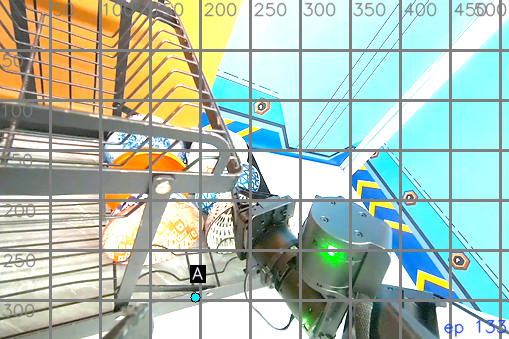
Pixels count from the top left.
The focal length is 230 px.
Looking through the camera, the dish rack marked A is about 28.0 cm away.
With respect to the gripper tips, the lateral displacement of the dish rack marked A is 8.5 cm to the left.
